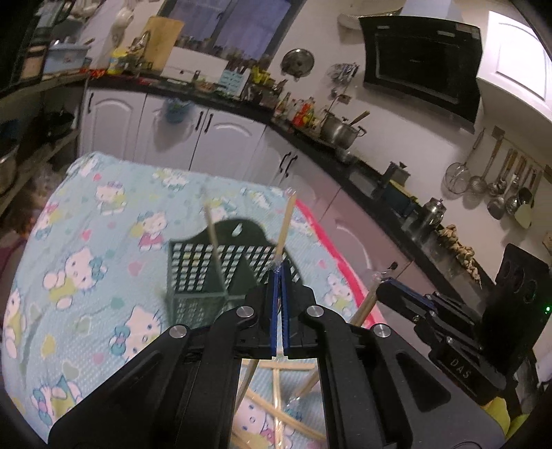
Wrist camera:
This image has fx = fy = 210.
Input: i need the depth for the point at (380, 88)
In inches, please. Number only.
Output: 47.0
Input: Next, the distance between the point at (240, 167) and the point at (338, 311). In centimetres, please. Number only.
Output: 126.3
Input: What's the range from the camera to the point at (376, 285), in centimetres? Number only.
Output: 14.8
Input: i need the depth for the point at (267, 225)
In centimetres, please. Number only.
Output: 57.5
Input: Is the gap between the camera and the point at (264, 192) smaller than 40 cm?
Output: No.
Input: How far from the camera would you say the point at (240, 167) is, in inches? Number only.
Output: 58.2
